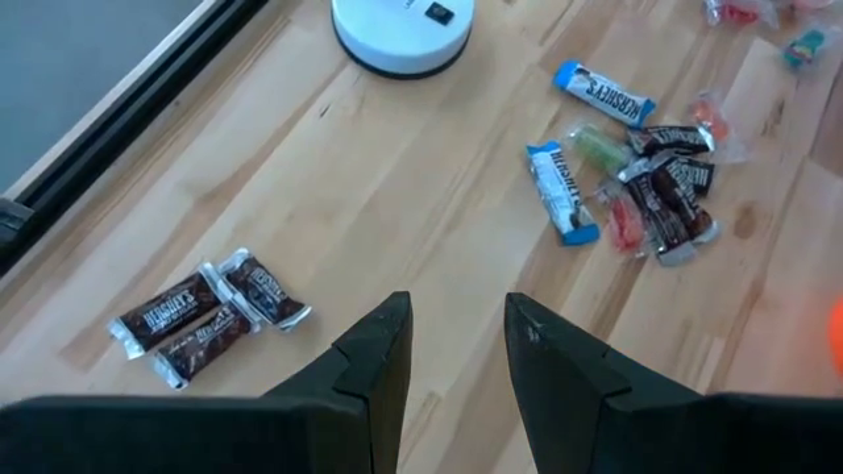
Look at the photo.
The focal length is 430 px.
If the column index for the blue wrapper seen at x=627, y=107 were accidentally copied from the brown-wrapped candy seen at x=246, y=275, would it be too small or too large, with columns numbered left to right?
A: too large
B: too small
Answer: B
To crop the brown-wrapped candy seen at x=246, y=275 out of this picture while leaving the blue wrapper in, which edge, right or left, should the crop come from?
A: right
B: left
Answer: B
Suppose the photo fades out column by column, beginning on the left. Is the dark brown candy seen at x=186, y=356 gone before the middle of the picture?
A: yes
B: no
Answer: A
